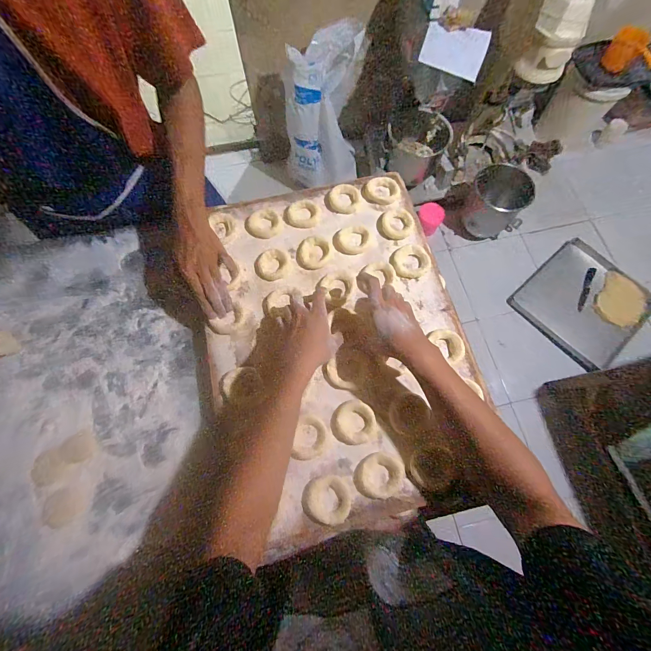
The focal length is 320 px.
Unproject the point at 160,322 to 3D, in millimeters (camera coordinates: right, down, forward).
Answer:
(-304, -6, 592)

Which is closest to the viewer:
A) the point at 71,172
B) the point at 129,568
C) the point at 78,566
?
the point at 129,568

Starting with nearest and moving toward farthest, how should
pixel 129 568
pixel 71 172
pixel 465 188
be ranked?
pixel 129 568, pixel 71 172, pixel 465 188

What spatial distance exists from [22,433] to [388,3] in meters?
1.764

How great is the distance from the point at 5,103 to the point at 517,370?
79.03 inches

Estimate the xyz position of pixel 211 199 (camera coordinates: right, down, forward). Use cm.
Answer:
(-26.3, -29.2, 74.5)

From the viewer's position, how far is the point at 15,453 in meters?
0.509

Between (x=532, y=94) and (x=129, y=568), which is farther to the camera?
(x=532, y=94)

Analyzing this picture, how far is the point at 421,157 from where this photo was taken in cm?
160.1

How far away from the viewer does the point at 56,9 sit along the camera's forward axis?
399 millimetres

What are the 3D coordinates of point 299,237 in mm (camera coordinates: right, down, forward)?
(-48, -164, 597)

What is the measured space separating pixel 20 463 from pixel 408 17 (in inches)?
70.14

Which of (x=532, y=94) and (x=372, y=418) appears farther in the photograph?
(x=532, y=94)

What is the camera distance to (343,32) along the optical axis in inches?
51.65

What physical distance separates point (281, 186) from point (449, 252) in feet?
3.395

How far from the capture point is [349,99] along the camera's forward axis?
5.203 feet

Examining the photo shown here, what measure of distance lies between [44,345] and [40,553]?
32.5cm

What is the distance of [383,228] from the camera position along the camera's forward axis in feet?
1.964

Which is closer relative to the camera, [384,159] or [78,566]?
[78,566]

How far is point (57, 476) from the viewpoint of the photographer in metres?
0.504

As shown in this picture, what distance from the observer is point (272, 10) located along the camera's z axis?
1.314 metres

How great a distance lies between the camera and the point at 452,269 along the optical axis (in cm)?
183.4

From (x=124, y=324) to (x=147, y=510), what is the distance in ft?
1.037
